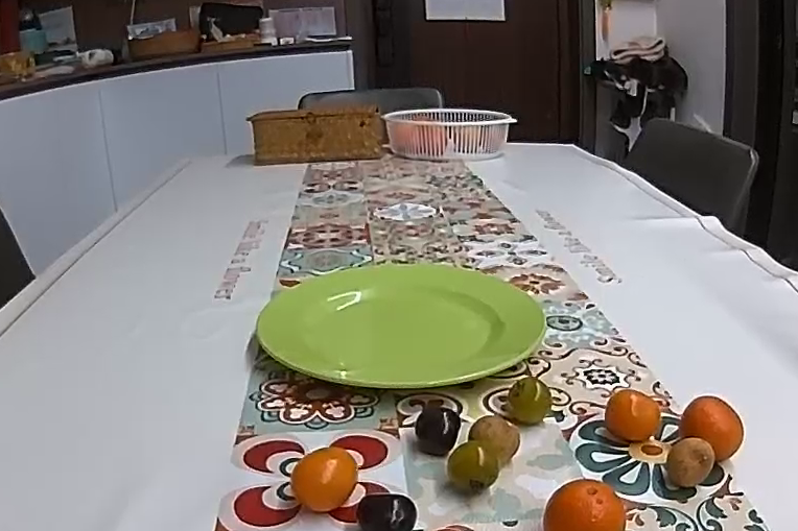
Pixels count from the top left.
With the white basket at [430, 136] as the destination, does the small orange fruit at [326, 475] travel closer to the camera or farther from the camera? farther
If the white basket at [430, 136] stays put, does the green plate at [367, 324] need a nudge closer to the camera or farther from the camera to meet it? farther
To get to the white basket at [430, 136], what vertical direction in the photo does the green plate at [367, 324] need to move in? up
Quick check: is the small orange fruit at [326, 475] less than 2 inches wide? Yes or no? yes
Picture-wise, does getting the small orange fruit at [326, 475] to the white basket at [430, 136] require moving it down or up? up
